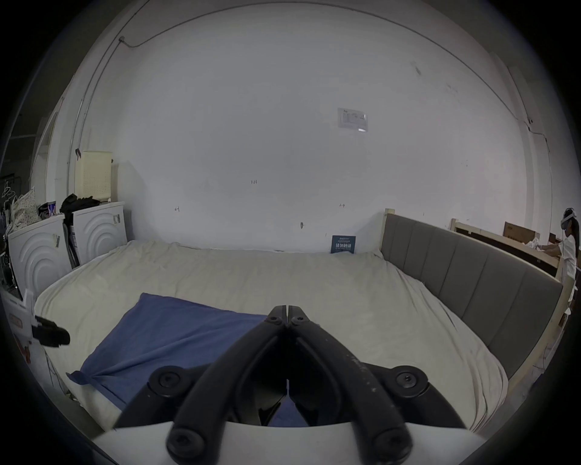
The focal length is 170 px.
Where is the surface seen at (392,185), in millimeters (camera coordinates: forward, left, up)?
(1112, -764, 358)

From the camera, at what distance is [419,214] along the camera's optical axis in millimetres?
1155

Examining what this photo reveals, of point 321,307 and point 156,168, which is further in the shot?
point 156,168

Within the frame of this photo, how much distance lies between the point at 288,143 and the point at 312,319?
105.1 cm

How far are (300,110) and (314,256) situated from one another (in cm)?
100.9

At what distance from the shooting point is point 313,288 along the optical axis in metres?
0.697

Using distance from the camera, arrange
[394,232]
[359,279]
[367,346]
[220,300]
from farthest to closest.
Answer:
[394,232] > [359,279] > [220,300] > [367,346]

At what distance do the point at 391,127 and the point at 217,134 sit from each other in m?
1.308

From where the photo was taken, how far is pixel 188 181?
1123 mm

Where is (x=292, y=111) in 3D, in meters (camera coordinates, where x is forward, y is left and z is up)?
(1.008, -0.011, 0.849)

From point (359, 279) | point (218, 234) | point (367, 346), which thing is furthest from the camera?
point (218, 234)

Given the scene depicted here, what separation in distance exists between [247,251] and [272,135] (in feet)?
2.647

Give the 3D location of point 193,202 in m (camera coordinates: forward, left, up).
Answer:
(1.159, 0.741, 0.232)

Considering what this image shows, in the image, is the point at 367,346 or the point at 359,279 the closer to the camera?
the point at 367,346

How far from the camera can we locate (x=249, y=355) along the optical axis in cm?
5.8

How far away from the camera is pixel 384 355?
1.131ft

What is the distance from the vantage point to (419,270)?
66.3 cm

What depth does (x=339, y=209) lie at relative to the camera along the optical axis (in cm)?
116.4

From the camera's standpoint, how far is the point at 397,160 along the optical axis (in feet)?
3.507

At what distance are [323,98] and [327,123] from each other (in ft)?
0.703

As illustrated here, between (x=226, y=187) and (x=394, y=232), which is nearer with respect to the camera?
(x=394, y=232)

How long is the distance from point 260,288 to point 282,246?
56.4 centimetres

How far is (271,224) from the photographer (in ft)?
3.909
